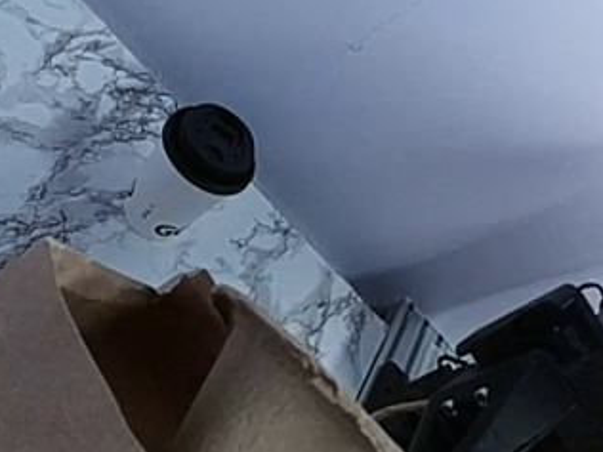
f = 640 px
The point at [319, 128] and the point at [577, 292]: which of them is farther from the lens? The point at [319, 128] is further.
How far is the point at [405, 79] from where the picture was taken? [centimeters] The camera is 68.6 cm from the point at [405, 79].
the point at [521, 113] vs the point at [331, 388], which is further away The point at [521, 113] sits farther back.
Checking: how far is the point at [479, 174] from my camera right now? [centimeters] It's roughly 70.2 cm from the lens.
The point at [491, 258] — depth? [centimeters] It's about 74.2 cm away.
What is the Euclidean distance between the point at [491, 258] and the point at [331, 388]? [centimeters] It's about 64.3 cm.
How far are the point at [405, 79] and the point at [521, 113] from each other? [centimeters] Approximately 13.1 cm.
